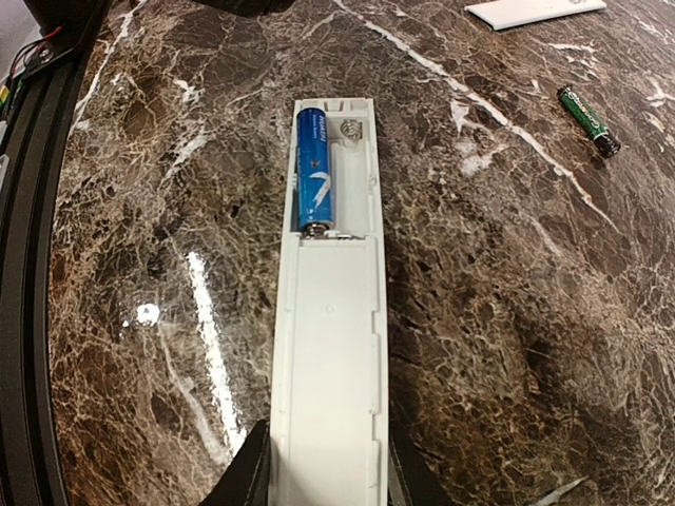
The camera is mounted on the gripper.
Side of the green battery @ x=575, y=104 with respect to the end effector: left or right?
Right!
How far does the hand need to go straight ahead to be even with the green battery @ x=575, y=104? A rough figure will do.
9 cm along the approach axis.
